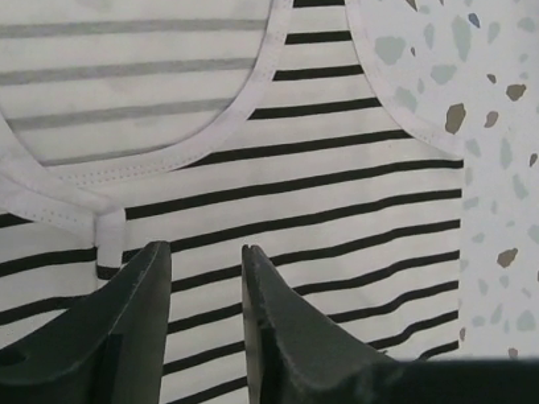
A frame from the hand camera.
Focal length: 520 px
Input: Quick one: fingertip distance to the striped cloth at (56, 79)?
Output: 109mm.
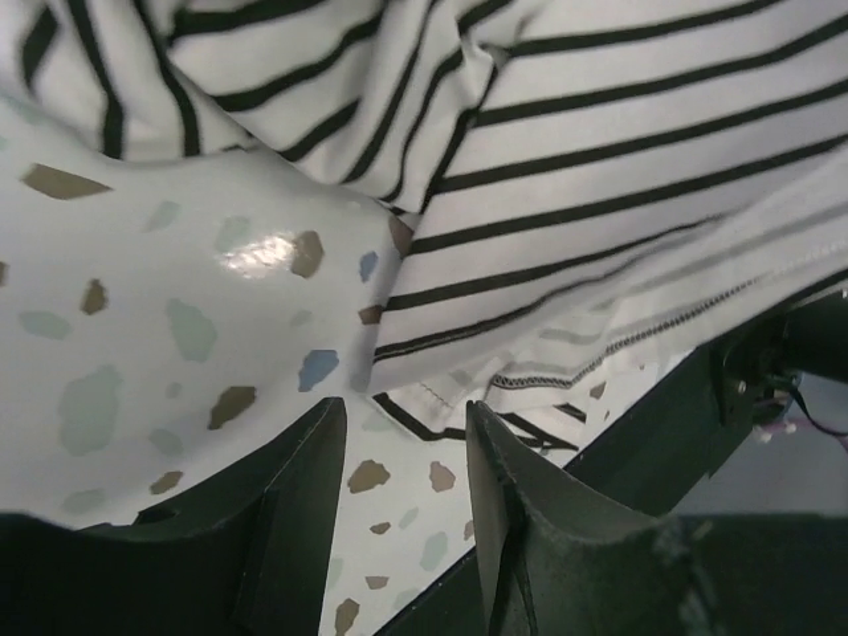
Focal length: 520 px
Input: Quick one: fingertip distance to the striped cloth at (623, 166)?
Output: 114mm.
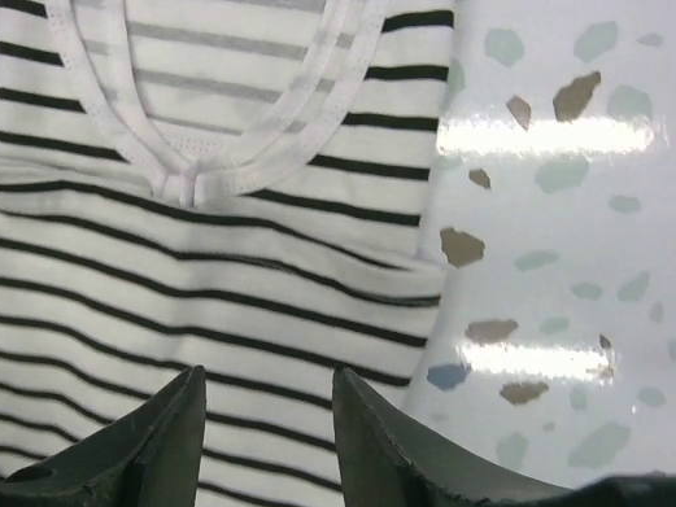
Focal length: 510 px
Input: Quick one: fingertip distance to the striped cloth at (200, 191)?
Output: 116mm.
